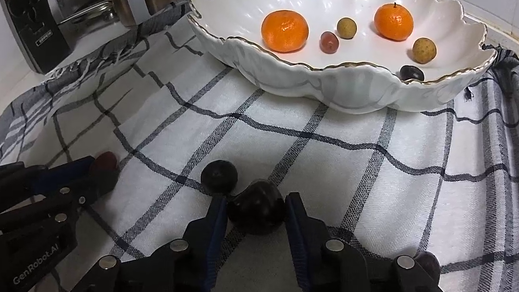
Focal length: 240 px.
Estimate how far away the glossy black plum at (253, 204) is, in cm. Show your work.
True size ≈ 2.5 cm
Edge pixels: (242, 191), (275, 229)
Apparent size = √((275 - 242)² + (229 - 191)²) = 50 px
Depth = focal length · true size / apparent size = 240 · 2.5 / 50 = 12.0 cm
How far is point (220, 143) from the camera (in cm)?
16.7
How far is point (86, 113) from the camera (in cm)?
22.0
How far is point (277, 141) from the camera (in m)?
0.163
